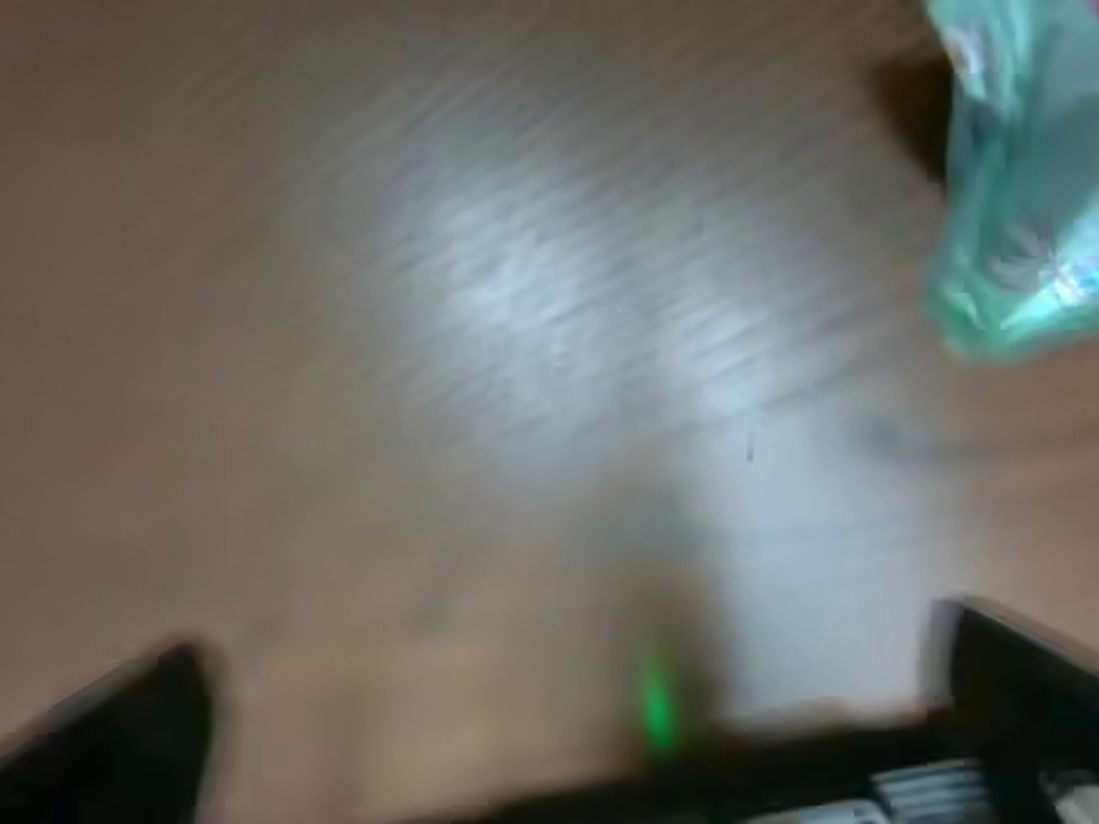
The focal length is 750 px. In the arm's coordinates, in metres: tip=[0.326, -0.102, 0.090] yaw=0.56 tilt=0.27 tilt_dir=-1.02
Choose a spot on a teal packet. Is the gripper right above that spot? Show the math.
Teal packet: at (1077, 186)
Spot straight below the gripper: (557, 272)
Error right in the picture ≈ 0.080 m
Error up in the picture ≈ 0.041 m
Picture right, in the arm's axes = (cos(yaw), sin(yaw)) = (cos(0.56), sin(0.56)) = (0.847, 0.531)
Picture up, in the arm's axes = (-sin(yaw), cos(yaw)) = (-0.531, 0.847)
Move = error right * picture right + error up * picture up = 0.080 * (0.847, 0.531) + 0.041 * (-0.531, 0.847) = (0.046, 0.077) m
Target = tip + move = (0.326, -0.102) + (0.046, 0.077) = (0.372, -0.025) m
Distance to move = sqrt(0.046^2 + 0.077^2) = 0.090 m
Lined up (within 0.02 m)? 0.090 >= 0.02, so no
